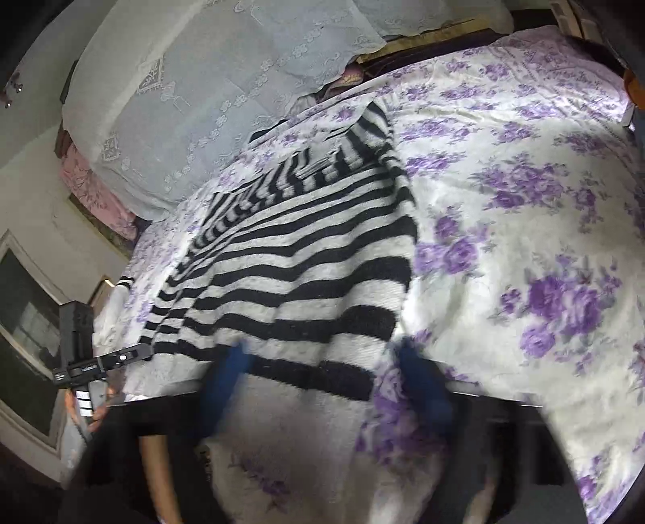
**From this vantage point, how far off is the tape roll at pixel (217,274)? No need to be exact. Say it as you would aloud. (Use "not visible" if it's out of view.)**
not visible

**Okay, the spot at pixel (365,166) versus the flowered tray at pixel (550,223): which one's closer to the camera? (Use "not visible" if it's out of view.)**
not visible

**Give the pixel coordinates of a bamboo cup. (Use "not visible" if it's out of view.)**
not visible

